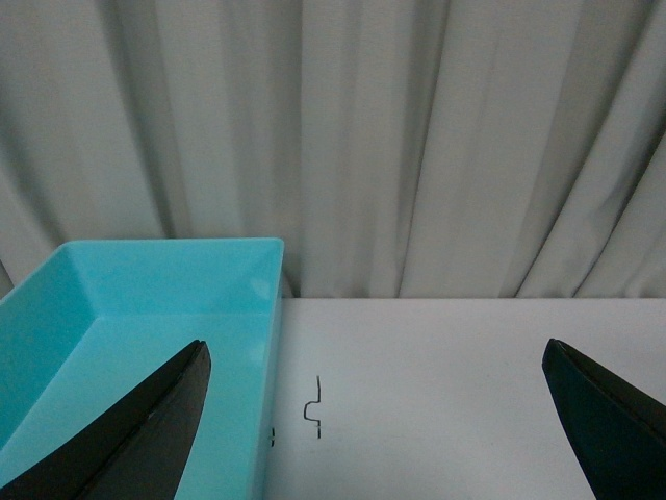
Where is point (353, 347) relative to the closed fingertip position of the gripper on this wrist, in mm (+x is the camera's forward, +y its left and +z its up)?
(359, -14, -80)

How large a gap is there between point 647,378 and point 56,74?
0.649 m

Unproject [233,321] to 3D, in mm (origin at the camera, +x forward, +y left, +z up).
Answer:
(488, 116, -77)

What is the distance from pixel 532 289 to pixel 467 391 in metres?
0.193

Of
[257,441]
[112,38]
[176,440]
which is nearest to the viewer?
[176,440]

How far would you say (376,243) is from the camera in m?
0.485

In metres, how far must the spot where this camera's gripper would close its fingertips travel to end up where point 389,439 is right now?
0.303

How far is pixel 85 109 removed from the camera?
15.19 inches

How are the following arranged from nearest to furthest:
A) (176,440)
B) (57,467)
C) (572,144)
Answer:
(57,467) < (176,440) < (572,144)

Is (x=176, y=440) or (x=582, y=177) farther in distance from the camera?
(x=582, y=177)

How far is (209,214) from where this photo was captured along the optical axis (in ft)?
1.513

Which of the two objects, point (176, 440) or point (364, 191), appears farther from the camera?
point (364, 191)

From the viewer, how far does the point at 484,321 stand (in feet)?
1.643

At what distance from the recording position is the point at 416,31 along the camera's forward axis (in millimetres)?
368

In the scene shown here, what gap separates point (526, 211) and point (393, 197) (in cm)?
14.8

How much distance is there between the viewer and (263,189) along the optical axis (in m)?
0.450

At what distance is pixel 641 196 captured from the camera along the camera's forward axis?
17.54 inches

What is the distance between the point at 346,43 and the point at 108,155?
25.5 centimetres

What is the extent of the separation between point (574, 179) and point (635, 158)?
0.060m

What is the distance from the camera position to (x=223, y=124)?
0.401m

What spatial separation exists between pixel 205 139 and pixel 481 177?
0.283m

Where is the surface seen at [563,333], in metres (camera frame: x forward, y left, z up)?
(0.484, -0.271, -0.091)

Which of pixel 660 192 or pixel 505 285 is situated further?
pixel 505 285

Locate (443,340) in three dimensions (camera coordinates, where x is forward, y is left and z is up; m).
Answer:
(0.471, -0.126, -0.095)

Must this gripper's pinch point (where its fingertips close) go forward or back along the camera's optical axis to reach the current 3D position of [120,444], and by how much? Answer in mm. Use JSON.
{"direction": "back", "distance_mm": 36}

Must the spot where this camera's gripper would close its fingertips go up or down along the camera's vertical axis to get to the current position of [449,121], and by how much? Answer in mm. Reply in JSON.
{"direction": "up", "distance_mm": 149}

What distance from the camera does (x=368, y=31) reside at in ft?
1.161
